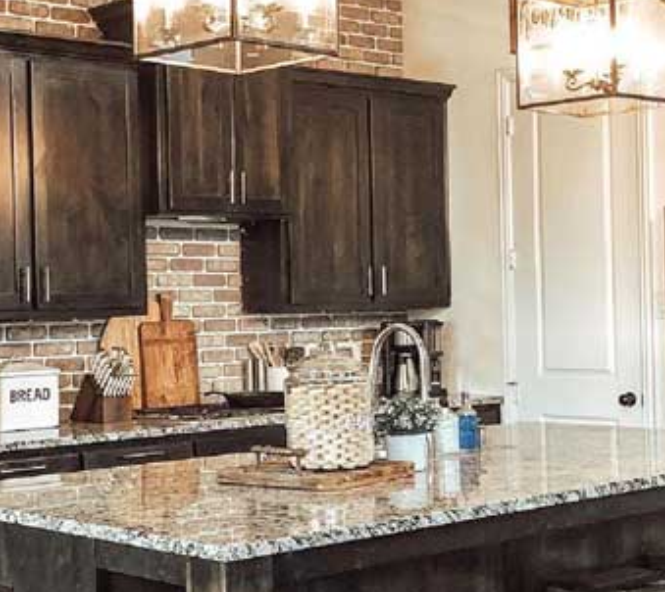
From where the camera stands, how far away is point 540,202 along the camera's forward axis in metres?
7.03

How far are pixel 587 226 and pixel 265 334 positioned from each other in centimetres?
159

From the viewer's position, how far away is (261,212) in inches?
259

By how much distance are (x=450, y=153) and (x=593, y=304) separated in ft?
3.97

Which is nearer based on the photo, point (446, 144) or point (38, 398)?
point (38, 398)

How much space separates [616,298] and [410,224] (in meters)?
1.15

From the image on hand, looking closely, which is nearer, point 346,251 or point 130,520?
point 130,520

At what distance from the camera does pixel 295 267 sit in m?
6.82

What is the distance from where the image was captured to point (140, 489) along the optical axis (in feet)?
12.6

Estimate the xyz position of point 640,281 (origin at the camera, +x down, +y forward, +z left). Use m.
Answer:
(-0.07, 6.58, -1.37)

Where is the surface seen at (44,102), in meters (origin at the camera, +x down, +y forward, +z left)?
(-0.76, 5.91, 1.13)

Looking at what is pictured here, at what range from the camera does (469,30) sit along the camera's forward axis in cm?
742

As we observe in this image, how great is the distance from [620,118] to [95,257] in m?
2.41

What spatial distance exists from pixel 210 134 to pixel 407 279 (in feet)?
4.57

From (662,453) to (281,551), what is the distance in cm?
169

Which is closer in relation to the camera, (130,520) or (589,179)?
(130,520)

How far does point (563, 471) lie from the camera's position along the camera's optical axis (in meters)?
3.97

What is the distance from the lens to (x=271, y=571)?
9.90 ft

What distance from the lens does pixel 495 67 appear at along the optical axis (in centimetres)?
729

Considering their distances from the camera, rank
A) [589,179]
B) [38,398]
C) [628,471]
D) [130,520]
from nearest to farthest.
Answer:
[130,520], [628,471], [38,398], [589,179]

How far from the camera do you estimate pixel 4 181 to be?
19.0ft

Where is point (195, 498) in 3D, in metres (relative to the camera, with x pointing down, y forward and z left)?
(0.49, 3.62, 0.33)

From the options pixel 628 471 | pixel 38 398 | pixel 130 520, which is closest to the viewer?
pixel 130 520
